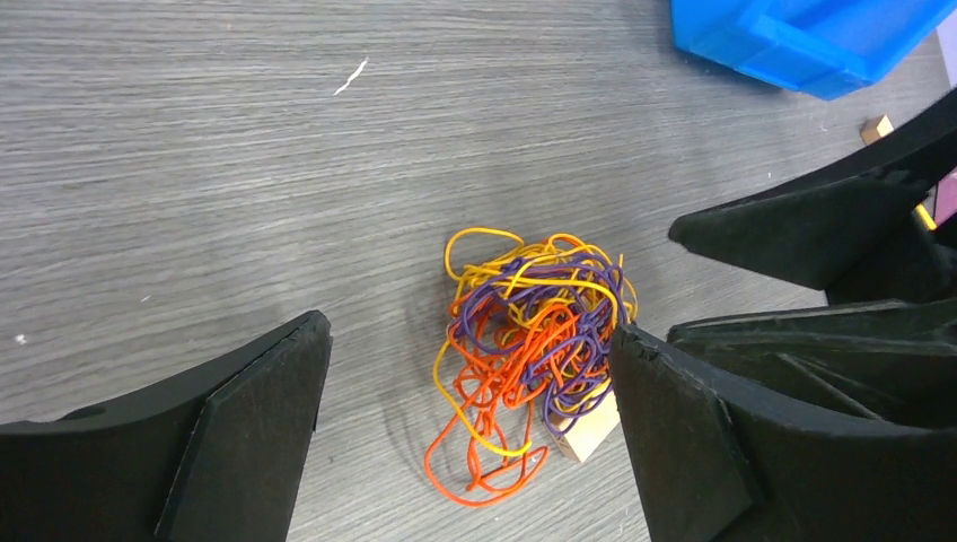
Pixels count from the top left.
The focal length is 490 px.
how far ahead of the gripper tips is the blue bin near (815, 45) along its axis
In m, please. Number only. 0.226
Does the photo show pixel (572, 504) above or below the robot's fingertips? below
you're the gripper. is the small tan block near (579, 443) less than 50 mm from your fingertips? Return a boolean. false
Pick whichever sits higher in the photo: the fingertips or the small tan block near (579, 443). the fingertips
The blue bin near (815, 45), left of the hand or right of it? right
